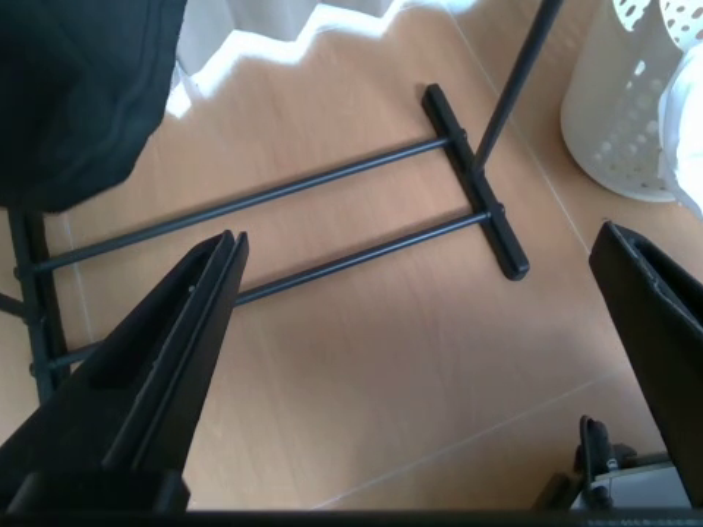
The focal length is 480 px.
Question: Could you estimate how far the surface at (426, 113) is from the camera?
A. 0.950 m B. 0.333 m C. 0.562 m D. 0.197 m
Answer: A

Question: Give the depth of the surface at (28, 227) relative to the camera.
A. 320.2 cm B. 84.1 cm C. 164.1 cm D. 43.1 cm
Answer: B

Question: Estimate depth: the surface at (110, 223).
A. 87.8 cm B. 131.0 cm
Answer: A

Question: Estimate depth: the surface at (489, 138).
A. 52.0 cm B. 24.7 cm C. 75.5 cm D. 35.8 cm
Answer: C

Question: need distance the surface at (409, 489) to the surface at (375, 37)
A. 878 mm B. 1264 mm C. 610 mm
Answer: A

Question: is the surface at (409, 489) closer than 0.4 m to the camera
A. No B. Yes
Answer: A

